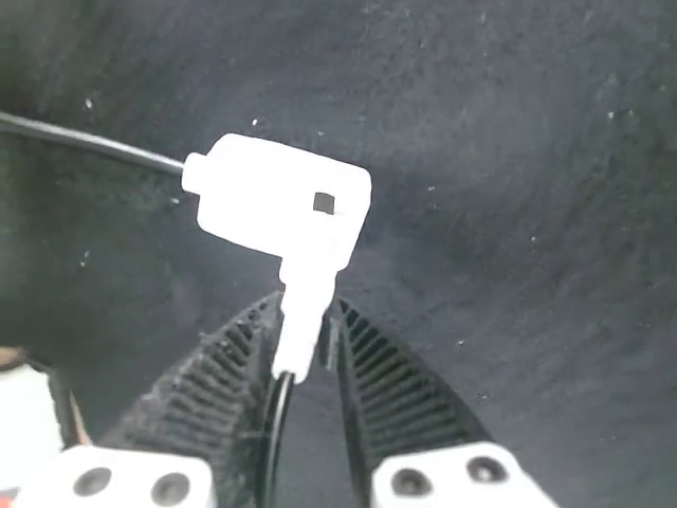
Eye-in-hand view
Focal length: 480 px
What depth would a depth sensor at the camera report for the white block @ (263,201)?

5.4 inches

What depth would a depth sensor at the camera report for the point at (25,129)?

5.9 inches

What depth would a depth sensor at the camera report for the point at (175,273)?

6.9 inches

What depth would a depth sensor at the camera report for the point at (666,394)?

7.7 inches

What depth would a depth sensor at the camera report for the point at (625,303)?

6.8 inches

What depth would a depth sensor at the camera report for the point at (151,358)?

7.7 inches

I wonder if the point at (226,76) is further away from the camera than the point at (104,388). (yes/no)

no

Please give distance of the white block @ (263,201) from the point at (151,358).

3.9 inches

